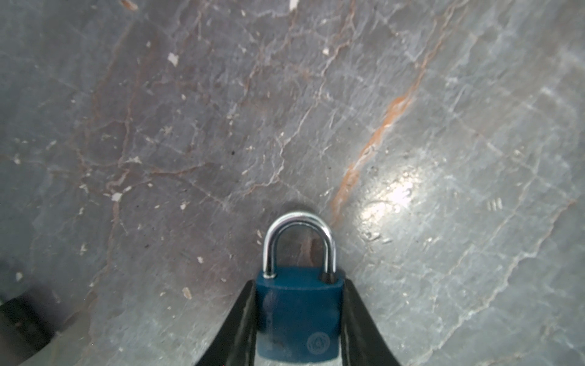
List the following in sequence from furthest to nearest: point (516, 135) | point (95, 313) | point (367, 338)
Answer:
point (95, 313) → point (516, 135) → point (367, 338)

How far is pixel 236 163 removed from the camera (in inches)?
3.55

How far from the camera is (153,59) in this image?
0.277ft

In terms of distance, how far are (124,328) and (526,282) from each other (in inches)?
7.79

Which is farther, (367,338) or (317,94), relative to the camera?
(317,94)

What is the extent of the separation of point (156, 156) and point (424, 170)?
4.62 inches

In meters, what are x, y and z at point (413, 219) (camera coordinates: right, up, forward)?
(0.052, -0.018, 0.090)

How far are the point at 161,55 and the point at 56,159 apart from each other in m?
0.068

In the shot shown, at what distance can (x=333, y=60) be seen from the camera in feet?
0.267

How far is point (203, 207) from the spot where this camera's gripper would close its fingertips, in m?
0.057

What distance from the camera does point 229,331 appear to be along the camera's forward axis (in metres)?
0.064

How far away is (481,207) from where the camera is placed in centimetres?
8.8

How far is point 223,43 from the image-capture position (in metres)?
0.082

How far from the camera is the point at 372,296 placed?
0.097 metres

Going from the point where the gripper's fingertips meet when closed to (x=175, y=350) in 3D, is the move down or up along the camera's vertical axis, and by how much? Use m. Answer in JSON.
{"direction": "down", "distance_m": 0.035}

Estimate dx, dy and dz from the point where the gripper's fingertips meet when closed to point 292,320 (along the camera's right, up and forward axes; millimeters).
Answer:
(-1, -3, -13)

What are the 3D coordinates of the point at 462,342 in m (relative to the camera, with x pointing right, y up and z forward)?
(0.081, -0.075, 0.099)

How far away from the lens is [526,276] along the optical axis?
0.303ft

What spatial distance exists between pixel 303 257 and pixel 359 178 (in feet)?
0.142

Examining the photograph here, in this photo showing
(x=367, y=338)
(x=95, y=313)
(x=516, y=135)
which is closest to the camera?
(x=367, y=338)

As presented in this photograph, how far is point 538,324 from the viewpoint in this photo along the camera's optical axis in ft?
0.315

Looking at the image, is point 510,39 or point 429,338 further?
point 429,338

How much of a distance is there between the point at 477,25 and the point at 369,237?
0.289 feet

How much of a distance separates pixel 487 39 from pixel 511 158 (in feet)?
0.149

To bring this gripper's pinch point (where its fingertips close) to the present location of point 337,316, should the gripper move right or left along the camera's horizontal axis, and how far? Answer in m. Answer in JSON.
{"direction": "right", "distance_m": 0.017}

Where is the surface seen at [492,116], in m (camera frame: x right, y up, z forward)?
(0.079, 0.022, 0.082)
